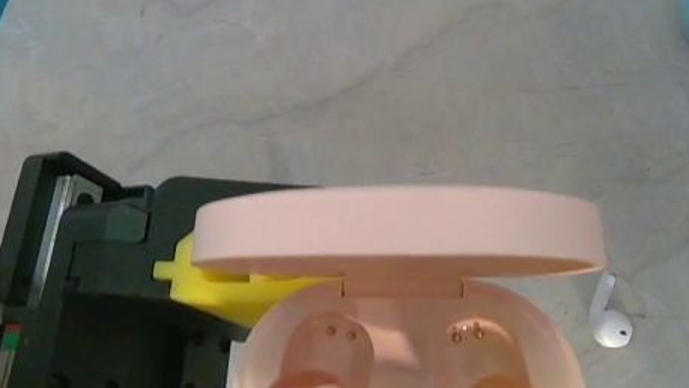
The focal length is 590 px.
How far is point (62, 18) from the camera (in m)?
0.55
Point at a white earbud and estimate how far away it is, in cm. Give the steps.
Location: (610, 324)
Endpoints: (597, 286), (618, 346)
Apparent size = √((618 - 597)² + (346 - 286)²) = 64 px
True size ≈ 2.7 cm
Depth = focal length × true size / apparent size = 590 × 2.7 / 64 = 24.9 cm
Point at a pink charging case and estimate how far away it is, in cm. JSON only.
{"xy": [402, 327], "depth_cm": 10.8}
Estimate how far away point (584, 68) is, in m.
0.30
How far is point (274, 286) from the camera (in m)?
0.12
